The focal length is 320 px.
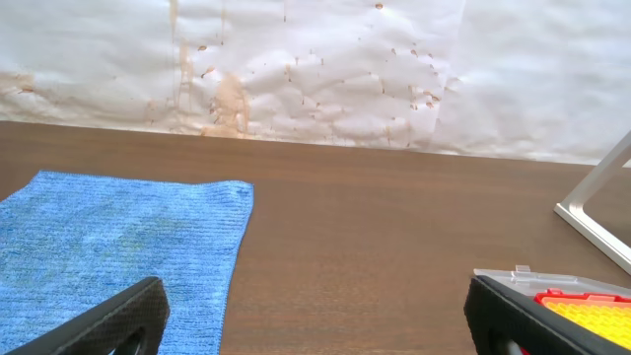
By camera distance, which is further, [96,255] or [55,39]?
[55,39]

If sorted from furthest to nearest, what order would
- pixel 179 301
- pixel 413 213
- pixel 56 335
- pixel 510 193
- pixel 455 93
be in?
pixel 455 93
pixel 510 193
pixel 413 213
pixel 179 301
pixel 56 335

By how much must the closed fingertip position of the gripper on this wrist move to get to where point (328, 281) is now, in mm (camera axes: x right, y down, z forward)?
(20, 68, 224)

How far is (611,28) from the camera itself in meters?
0.54

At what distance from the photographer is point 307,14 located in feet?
1.70

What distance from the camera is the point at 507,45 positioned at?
1.791 feet

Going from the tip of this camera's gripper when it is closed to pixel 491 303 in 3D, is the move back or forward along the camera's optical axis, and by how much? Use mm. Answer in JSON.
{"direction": "back", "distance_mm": 17}

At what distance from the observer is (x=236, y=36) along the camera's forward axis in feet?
1.73

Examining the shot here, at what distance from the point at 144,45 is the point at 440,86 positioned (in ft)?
1.69

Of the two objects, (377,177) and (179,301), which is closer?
(179,301)

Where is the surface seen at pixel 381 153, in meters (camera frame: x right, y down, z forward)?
(0.136, -0.047, 0.598)

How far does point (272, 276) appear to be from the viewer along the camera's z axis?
0.32 metres

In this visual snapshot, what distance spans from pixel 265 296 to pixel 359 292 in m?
0.09

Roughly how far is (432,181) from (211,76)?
16.33 inches

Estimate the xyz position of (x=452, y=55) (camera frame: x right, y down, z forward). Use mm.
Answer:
(249, -213, 551)

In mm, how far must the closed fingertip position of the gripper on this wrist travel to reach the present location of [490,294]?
49

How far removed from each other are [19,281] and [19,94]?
17.27 inches

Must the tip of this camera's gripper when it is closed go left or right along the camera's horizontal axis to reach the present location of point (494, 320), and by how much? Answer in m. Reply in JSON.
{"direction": "right", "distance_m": 0.045}

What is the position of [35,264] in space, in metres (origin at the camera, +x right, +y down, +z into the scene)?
(-0.257, 0.081, 0.299)

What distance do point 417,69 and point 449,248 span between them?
12.89 inches

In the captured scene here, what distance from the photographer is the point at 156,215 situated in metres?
0.38

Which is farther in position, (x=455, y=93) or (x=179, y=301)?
(x=455, y=93)

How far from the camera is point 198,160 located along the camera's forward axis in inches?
20.07

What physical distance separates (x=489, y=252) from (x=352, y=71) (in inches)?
14.04

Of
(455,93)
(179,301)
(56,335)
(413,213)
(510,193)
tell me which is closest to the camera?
(56,335)

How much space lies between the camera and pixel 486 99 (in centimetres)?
58.5

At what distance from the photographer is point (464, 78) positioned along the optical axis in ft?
1.86
